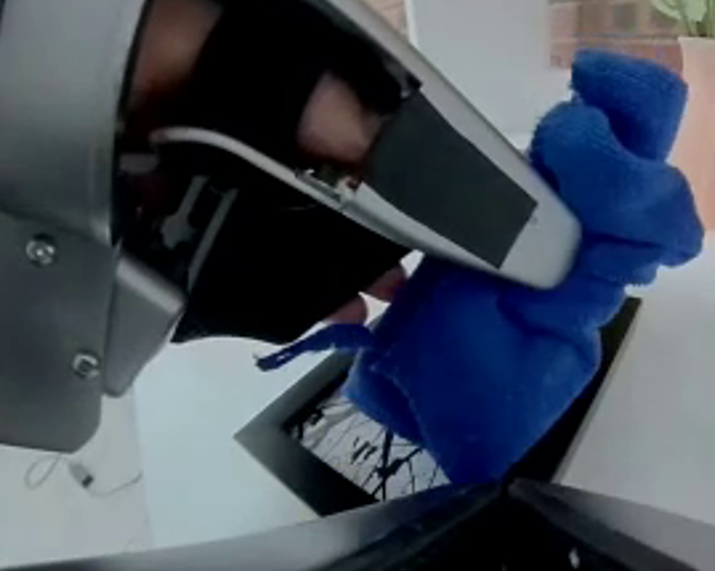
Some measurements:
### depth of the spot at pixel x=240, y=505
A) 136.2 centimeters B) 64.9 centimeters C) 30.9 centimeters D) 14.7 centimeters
D

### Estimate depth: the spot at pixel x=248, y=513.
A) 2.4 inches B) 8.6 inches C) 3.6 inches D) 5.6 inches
D

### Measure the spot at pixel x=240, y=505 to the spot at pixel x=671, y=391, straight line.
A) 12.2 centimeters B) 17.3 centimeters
B

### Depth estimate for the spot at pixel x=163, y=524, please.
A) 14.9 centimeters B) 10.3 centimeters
A

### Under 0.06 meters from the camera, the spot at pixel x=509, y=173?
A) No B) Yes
A

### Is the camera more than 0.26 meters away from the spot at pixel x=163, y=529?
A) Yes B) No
B

